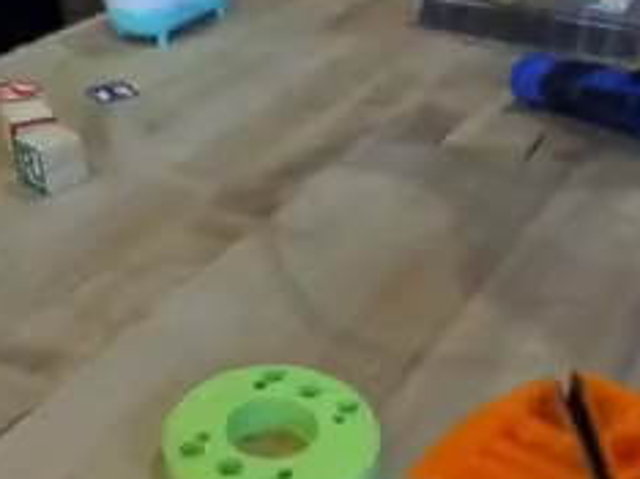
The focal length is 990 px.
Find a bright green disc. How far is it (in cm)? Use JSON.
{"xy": [272, 428], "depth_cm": 42.8}
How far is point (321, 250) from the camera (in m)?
0.558
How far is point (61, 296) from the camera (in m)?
0.517
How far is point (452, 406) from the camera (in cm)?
45.2
